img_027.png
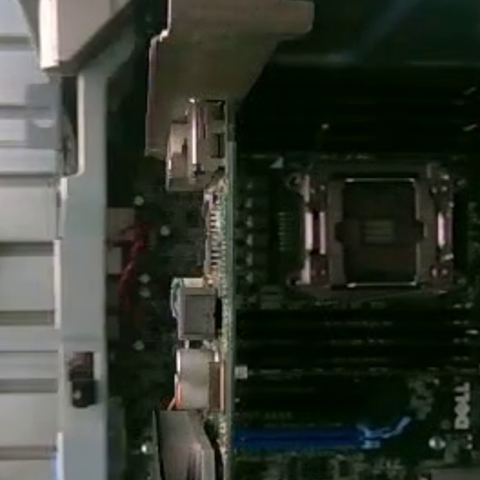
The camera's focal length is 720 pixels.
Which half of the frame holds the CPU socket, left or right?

right

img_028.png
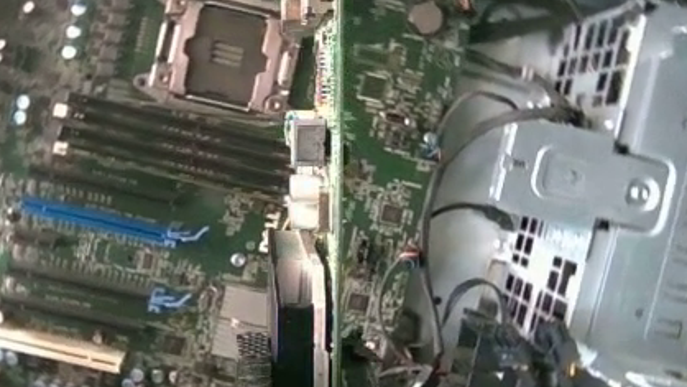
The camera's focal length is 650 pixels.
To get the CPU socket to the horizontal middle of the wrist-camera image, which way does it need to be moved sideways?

right

